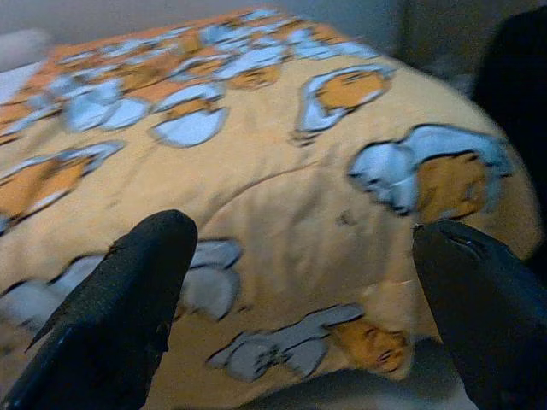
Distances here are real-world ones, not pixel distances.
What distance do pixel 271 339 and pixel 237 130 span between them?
1.198 ft

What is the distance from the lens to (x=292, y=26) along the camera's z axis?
1047 millimetres

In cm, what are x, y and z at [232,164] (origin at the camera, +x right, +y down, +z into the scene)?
(-6.2, -6.1, 51.0)

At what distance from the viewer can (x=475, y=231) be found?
8.3 centimetres

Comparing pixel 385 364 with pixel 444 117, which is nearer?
pixel 444 117

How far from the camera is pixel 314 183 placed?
494mm

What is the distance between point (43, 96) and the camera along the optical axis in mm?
832

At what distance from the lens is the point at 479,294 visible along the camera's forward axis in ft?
0.236

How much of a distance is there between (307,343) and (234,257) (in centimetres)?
26.2

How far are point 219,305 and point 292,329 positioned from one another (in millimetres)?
154

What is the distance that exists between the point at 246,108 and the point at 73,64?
84.1 cm

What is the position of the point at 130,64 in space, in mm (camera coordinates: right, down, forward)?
(-418, -409, 1003)

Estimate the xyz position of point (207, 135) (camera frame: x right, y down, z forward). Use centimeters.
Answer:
(-11.3, -11.7, 57.7)

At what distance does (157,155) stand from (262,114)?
184 mm

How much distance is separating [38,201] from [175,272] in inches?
20.84

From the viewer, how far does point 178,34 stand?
123.8cm

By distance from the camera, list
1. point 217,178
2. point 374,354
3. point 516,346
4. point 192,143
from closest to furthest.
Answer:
1. point 516,346
2. point 217,178
3. point 192,143
4. point 374,354

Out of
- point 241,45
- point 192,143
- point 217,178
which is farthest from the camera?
point 241,45

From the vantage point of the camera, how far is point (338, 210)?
1.612ft

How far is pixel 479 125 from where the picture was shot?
545 millimetres

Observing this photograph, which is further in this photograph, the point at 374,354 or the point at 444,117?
the point at 374,354

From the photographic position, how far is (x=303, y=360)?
676mm

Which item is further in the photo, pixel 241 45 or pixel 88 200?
pixel 241 45
